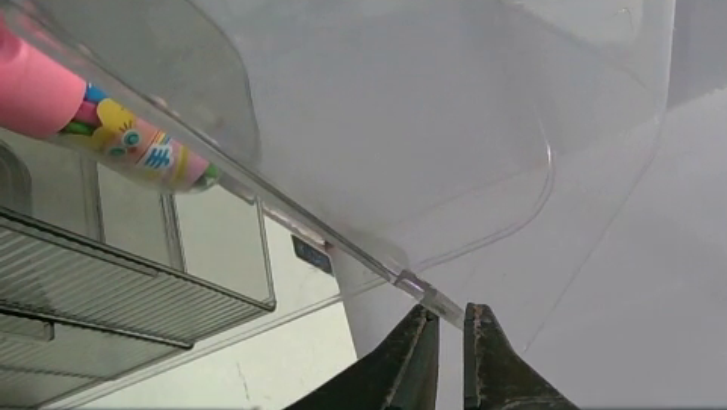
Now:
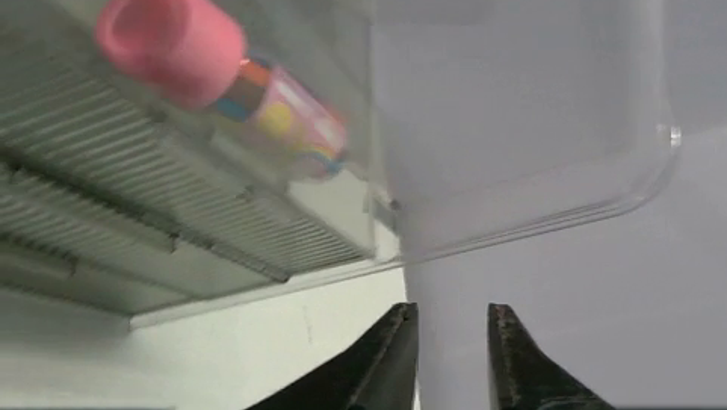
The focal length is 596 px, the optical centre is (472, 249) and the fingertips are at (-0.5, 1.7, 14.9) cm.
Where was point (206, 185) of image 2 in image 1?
[71, 270]
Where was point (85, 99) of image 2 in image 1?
out of view
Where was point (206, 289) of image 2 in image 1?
[108, 369]
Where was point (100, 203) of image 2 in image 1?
out of view
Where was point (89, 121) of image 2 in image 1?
out of view
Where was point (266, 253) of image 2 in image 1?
[160, 324]
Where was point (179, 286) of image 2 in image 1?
[77, 371]
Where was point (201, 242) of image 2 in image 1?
[85, 324]
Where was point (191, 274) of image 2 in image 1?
[85, 357]
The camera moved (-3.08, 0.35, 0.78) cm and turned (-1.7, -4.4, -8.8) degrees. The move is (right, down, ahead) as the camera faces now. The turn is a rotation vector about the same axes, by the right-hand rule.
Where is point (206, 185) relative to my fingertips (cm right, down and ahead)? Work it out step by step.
Same point in image 1: (71, 270)
Lens distortion: small
With the camera's turn undone = (71, 270) rotated by (1.7, 4.4, 8.8) degrees = (137, 196)
Shift in x = 137 - 206 = -69 px
Pixels from centre = 137 - 472 = -335 px
Depth = (focal length * move right - pixels from centre * move ahead) / shift = (596 * (-3.08) - (-335) * 0.78) / (-69) = (-1835.68 - (-261.3)) / (-69) = -1574.38 / (-69) = 22.8 cm
Right of the camera = (x - centre x) * depth / focal length = (206 - 472) * 22.8 / 596 = -10.2 cm
Down from the camera = (y - centre y) * depth / focal length = (185 - 249) * 22.8 / 596 = -2.4 cm
From the fingertips = (right, down, depth) - fingertips = (-10.2, -2.4, 22.8) - (-0.5, 1.7, 14.9) = (-9.7, -4.1, 7.9) cm
Is that point where the fingertips would close? no
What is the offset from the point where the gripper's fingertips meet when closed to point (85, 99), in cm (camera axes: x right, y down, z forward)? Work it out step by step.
Same point in image 1: out of view, so can't triangulate
Depth ~ 16.8 cm
Right of the camera ~ -11.1 cm
Down from the camera ~ -4.3 cm
From the fingertips = (right, down, depth) - fingertips = (-11.1, -4.3, 16.8) - (-0.5, 1.7, 14.9) = (-10.6, -6.0, 1.9) cm
Is that point where the fingertips would close? no
